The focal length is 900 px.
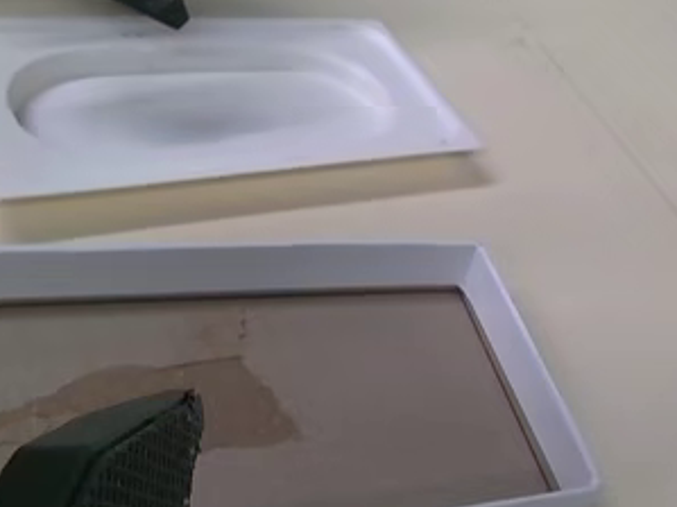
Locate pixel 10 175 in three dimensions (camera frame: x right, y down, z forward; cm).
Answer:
(-9.6, -2.2, 27.8)

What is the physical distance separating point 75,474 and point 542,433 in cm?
18.9

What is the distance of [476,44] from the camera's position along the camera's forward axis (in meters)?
0.40

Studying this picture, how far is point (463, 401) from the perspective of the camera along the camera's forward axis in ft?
0.82

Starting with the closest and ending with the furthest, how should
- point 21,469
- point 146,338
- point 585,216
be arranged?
point 21,469
point 146,338
point 585,216

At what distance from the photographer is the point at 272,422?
0.758 feet

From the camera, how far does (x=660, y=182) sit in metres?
0.35

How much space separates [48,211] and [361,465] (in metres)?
0.12

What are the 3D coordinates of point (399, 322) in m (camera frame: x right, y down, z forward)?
(0.019, 0.021, 0.266)

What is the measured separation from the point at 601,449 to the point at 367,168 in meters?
0.13

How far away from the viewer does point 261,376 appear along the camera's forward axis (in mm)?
241

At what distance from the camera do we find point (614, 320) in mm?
286

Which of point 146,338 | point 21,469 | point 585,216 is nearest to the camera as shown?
point 21,469

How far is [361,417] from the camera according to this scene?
23.8 centimetres

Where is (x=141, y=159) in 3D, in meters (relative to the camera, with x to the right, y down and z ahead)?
(-0.062, -0.029, 0.297)

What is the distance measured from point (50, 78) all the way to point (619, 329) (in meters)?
0.21

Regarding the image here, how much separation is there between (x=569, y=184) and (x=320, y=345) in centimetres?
13.6

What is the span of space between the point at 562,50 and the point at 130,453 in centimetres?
37.0

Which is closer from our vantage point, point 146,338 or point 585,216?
point 146,338

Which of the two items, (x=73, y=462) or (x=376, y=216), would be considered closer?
(x=73, y=462)

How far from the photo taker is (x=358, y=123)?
338 millimetres

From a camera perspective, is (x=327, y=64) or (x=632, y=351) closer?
(x=632, y=351)

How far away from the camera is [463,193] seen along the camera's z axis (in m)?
0.32
